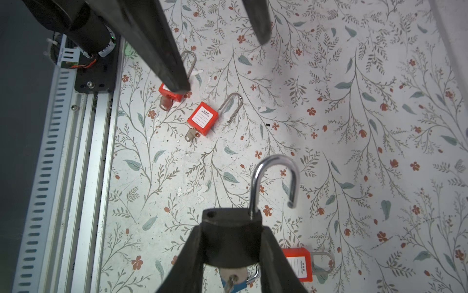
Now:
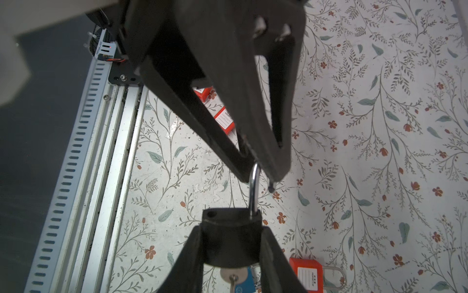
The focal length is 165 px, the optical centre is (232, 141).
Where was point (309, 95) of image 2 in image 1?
[286, 84]
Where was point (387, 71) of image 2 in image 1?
[361, 52]
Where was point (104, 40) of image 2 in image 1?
[66, 46]
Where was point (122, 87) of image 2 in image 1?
[91, 95]
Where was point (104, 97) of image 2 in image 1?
[72, 108]
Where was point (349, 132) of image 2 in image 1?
[328, 117]
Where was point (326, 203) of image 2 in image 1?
[310, 190]
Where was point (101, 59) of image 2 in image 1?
[65, 67]
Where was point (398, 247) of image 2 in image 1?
[381, 224]
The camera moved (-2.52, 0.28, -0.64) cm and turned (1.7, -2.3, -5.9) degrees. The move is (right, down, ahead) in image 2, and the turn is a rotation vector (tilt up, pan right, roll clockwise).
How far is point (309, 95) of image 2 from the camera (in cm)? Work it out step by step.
Same point in image 1: (286, 84)
Lens distortion: small
Without the rotation = (286, 84) rotated by (-1.7, 2.3, 5.9) degrees = (298, 95)
Shift in x = 298 − 309 = -11 px
Pixels from centre = 298 − 232 = 66 px
Depth = (focal length × move right − pixels from centre × move ahead) ÷ shift = (165 × (-2.52) − 66 × (-0.64)) ÷ (-11) = (-415.8 − (-42.24)) ÷ (-11) = -373.56 ÷ (-11) = 34.0 cm
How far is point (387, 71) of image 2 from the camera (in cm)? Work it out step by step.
Same point in image 1: (361, 52)
Lens distortion: small, but non-square pixels can throw off triangulation
Depth by eye ≈ 35.7 cm
